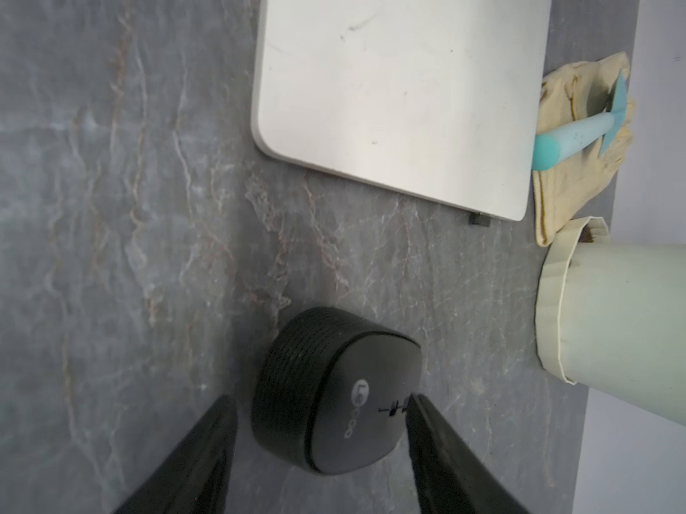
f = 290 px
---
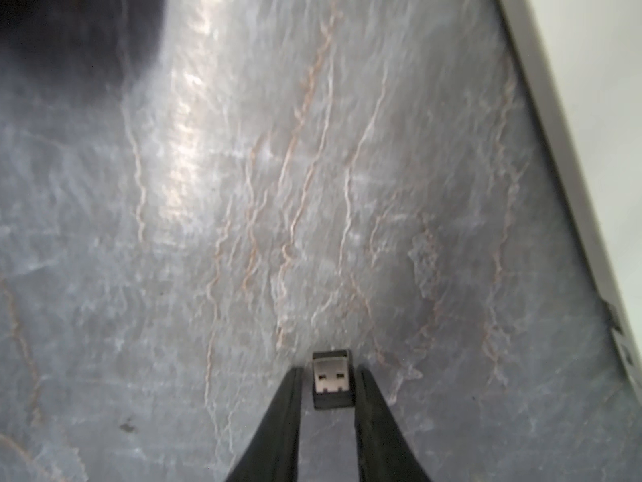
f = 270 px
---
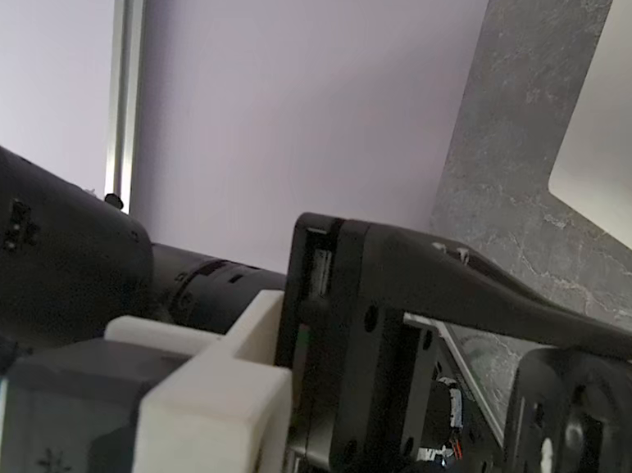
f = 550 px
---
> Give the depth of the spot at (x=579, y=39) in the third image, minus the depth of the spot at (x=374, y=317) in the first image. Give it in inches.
10.2
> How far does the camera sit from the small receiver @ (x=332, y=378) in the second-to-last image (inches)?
3.6
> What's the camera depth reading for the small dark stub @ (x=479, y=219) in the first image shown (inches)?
8.0
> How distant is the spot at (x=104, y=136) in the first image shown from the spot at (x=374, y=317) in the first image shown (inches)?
5.2
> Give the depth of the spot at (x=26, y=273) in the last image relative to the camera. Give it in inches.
6.4
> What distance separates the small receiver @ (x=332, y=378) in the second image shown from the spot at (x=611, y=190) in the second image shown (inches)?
3.5
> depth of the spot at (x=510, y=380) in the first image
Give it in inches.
10.7
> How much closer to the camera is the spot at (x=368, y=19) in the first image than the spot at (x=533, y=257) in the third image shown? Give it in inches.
11.8
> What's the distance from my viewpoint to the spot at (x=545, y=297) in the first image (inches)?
11.1
